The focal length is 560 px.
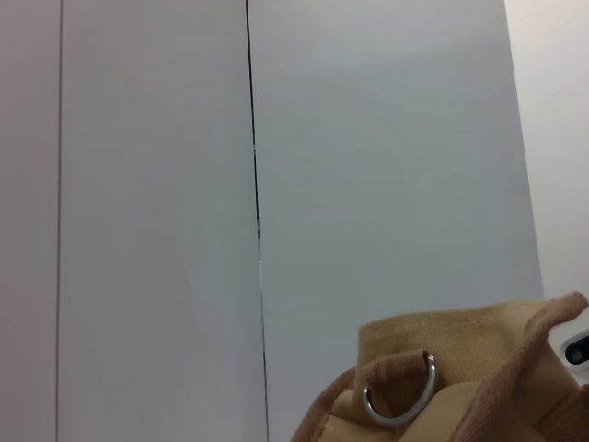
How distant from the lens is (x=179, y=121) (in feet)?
2.396

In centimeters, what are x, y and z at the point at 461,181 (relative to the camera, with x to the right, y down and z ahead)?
(25.1, -6.0, 81.7)

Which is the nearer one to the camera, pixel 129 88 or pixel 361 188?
pixel 129 88

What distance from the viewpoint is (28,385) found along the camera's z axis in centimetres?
46.6

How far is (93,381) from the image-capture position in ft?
1.751

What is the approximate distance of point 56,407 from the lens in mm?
490

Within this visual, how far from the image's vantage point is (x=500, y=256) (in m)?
0.788

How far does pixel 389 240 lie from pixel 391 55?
11.38 inches

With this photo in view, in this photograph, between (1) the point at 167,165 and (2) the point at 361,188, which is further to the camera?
(2) the point at 361,188

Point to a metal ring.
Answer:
[401,396]

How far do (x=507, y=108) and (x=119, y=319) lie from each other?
1.974ft

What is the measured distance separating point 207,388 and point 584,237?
1.776 ft

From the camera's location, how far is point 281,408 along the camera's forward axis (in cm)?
85.8

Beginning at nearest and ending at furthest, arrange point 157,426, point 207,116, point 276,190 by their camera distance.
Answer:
point 157,426 < point 207,116 < point 276,190

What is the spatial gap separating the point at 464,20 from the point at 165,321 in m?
0.615

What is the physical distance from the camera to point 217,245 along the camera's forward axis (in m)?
0.786

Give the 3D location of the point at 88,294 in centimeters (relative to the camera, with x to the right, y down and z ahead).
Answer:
(-19.2, 6.8, 54.2)

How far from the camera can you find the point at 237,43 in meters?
0.926
